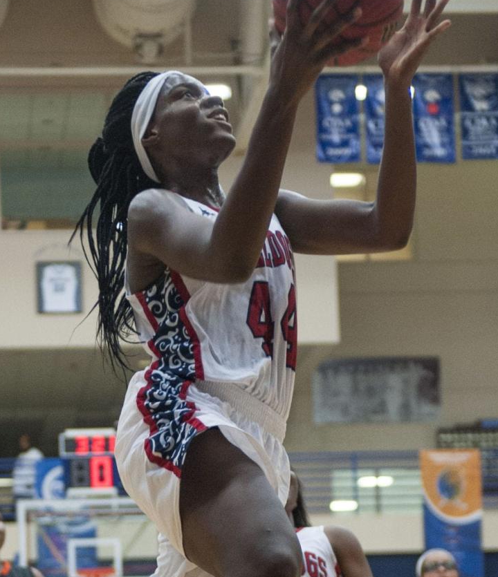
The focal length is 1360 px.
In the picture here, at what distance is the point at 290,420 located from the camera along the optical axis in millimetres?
22188

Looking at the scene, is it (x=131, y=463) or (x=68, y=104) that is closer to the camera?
(x=131, y=463)

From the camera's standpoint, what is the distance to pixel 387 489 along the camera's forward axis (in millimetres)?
21958

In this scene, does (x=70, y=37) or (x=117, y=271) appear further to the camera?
(x=70, y=37)

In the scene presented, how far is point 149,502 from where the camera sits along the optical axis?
3199mm

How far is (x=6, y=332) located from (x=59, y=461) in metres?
2.40

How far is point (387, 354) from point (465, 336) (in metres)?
1.36

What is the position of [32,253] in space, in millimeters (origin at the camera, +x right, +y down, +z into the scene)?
(-2831, -451, 17761)

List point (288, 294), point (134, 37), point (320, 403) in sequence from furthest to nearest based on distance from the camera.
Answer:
1. point (320, 403)
2. point (134, 37)
3. point (288, 294)

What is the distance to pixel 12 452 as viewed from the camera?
27.8 metres

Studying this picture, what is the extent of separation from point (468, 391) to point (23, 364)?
23.8 feet

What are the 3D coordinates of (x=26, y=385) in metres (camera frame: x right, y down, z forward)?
(-3.60, 1.58, 22.03)

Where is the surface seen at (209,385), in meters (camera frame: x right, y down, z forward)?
(-0.10, 0.23, 3.27)

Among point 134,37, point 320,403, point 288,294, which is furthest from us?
point 320,403

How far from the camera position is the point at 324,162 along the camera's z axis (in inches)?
639

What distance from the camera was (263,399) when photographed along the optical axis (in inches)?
131

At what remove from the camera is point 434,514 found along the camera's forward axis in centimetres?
1665

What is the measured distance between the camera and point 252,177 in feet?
9.74

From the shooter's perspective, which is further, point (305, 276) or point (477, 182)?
point (477, 182)

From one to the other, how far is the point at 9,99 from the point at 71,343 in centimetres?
336

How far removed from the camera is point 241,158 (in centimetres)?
1746

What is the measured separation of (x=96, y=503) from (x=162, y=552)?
10.5m

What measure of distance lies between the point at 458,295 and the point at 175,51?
23.3 feet
